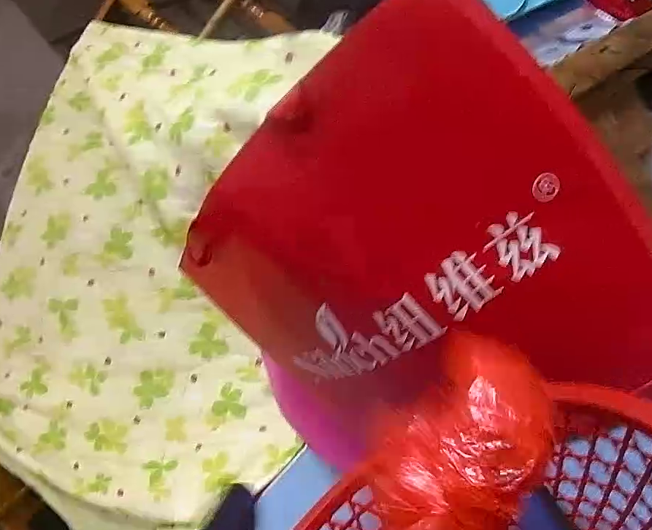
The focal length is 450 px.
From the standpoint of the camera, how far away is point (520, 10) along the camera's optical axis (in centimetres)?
44.1

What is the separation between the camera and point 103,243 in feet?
3.789

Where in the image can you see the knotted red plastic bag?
(451, 468)

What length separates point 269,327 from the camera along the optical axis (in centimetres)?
37.3

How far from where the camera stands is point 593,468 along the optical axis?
0.173m

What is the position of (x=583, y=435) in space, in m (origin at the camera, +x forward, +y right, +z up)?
(0.168, 0.117, -0.073)

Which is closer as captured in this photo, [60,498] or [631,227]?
[631,227]

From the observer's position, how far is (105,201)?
117.1 cm

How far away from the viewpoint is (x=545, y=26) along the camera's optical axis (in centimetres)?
47.9

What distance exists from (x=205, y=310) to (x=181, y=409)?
0.260 m

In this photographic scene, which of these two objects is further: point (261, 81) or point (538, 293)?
point (261, 81)

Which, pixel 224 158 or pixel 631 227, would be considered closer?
pixel 631 227

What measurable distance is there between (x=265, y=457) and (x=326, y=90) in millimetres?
865

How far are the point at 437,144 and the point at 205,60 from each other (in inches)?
34.33

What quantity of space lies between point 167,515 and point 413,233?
973mm

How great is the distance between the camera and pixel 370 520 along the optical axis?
228 millimetres

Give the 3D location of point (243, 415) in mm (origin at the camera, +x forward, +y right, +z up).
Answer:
(1012, -202, -347)

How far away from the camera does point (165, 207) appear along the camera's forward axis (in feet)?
3.110
